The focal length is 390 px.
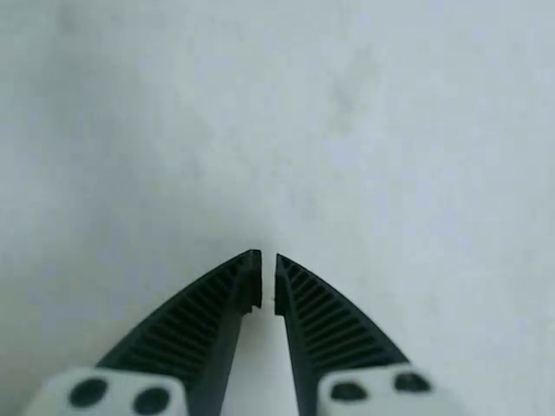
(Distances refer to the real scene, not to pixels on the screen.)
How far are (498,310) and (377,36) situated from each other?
4.85 inches

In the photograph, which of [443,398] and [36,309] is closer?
[443,398]

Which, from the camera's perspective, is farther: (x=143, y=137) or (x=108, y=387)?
(x=143, y=137)

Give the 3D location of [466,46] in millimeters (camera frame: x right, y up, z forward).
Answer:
(76, 68, 164)

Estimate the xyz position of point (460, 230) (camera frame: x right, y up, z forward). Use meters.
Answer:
(0.072, -0.009, 0.161)

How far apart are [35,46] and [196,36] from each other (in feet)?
0.21

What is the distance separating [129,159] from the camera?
0.16 meters

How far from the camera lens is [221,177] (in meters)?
0.16

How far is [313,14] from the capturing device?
162 mm

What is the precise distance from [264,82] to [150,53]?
0.05m

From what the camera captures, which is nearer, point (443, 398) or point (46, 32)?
point (443, 398)

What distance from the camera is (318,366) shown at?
0.09m

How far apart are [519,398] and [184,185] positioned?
0.16 metres

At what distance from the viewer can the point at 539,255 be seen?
0.531ft

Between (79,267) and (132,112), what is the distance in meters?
0.07

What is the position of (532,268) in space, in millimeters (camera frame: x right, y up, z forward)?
(102, -25, 162)

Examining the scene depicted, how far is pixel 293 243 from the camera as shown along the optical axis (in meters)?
0.16

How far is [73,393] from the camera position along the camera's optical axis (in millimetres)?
72

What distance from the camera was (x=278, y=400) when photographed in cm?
15.4

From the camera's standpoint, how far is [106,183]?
155 millimetres

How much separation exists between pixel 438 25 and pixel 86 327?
18.7 cm
